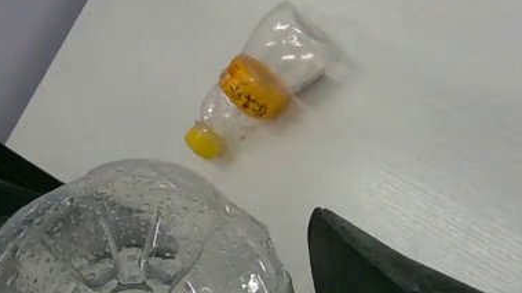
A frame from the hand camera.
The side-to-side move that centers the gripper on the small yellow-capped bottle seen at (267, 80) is 73 mm to the right.
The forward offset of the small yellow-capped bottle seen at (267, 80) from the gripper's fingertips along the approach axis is 242 mm.
